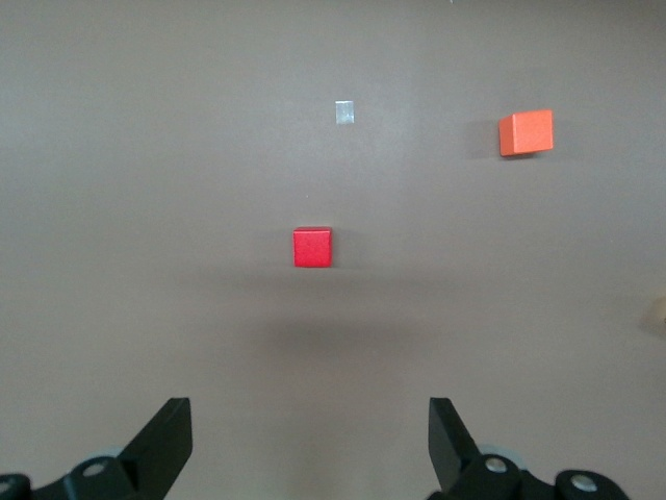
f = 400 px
### How close are the fingertips to the red block @ [313, 242], distance-wise? Tell me briefly.
About 37.9cm from the red block @ [313, 242].

